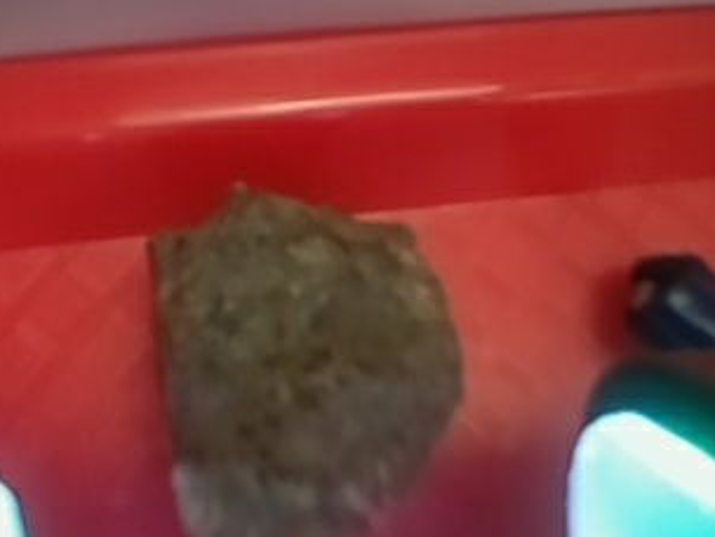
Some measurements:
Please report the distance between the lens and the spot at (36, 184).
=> 8.6 cm.
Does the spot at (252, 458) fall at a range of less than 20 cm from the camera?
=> Yes.
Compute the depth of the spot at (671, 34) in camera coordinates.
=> 9.4 cm.
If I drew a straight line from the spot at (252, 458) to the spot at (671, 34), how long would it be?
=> 7.0 cm.
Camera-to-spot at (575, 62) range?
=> 9.2 cm.
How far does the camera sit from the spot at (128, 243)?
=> 9.4 cm.
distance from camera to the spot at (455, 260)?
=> 9.9 cm.
